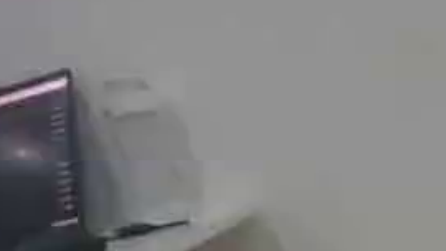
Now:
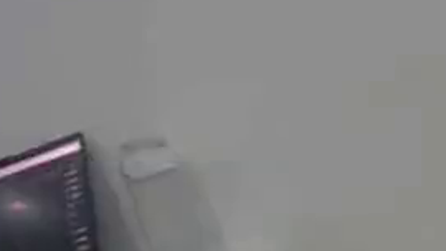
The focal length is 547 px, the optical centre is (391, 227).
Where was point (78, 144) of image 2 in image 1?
[65, 80]
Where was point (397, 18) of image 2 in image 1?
out of view
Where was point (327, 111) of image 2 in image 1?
[306, 63]
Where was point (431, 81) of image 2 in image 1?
[408, 41]
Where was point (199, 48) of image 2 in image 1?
out of view
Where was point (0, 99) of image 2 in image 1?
out of view
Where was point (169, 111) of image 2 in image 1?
[154, 53]
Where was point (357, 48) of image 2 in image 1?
[338, 3]
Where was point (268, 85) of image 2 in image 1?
[251, 33]
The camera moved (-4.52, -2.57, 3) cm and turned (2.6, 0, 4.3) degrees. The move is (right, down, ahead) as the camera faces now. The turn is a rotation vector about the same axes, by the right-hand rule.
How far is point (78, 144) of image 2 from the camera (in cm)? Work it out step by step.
Same point in image 1: (65, 80)
Lens distortion: small
Corrected for the turn = (65, 80) rotated by (-2.6, 0, -4.3) degrees = (59, 131)
Shift in x = 59 - 78 = -19 px
Pixels from centre = 59 - 391 = -332 px
Depth = (focal length * move right - pixels from centre * move ahead) / shift = (547 * (-4.52) - (-332) * 3) / (-19) = (-2472.44 - (-996)) / (-19) = -1476.44 / (-19) = 77.7 cm
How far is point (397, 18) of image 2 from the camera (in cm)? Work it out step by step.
Same point in image 1: out of view, so can't triangulate
Depth: about 66.1 cm
